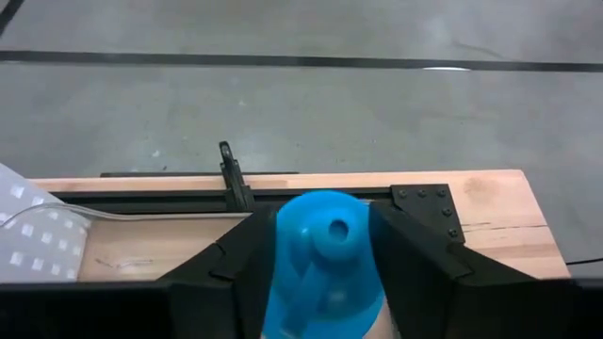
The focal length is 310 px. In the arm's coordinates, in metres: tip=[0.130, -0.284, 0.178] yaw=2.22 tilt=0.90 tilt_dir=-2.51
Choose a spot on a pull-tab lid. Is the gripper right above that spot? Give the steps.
Pull-tab lid: at (325, 301)
Spot straight below the gripper: (329, 219)
Offset right in the image ~ -0.001 m
Offset up in the image ~ -0.027 m
Image right, in the arm's axes = (cos(yaw), sin(yaw)) = (cos(2.22), sin(2.22)) = (-0.605, 0.797)
Image up, in the arm's axes = (-sin(yaw), cos(yaw)) = (-0.797, -0.605)
Move = offset right * image right + offset up * image up = -0.001 * (-0.605, 0.797) + (-0.027) * (-0.797, -0.605) = (0.022, 0.016) m
Target = tip + move = (0.130, -0.284) + (0.022, 0.016) = (0.152, -0.268) m
Distance to move = sqrt(0.022**2 + 0.016**2) = 0.027 m
Lined up (within 0.02 m)? 0.027 >= 0.02, so no
